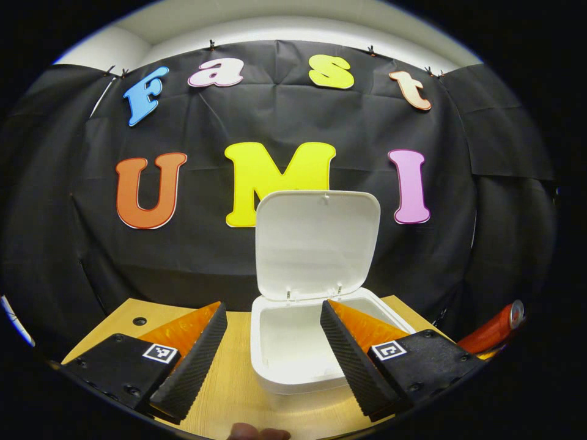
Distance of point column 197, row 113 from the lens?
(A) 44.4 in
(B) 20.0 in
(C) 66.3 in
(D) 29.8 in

(B)

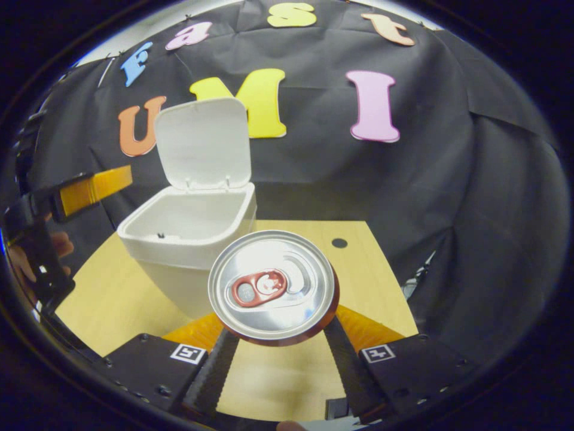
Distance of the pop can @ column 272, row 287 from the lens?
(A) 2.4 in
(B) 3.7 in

(B)

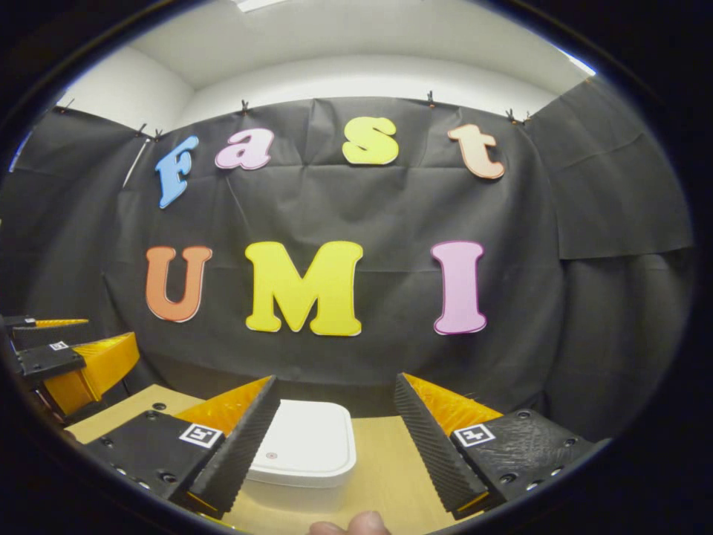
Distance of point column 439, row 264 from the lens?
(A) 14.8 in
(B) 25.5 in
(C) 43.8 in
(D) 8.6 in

(B)

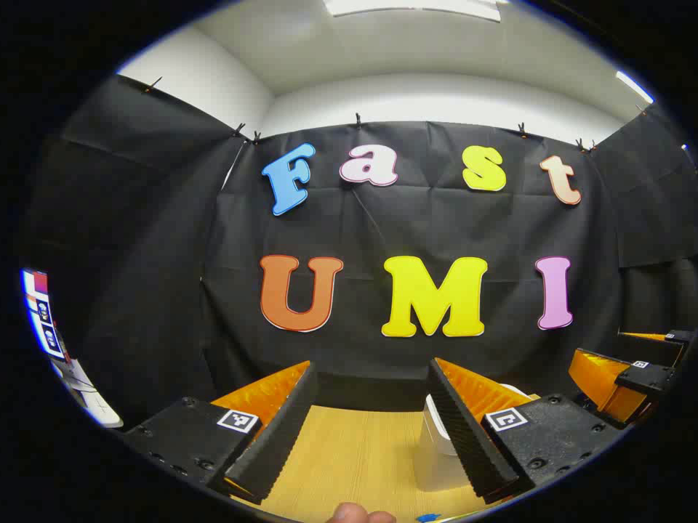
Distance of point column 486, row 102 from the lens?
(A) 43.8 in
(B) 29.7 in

(B)

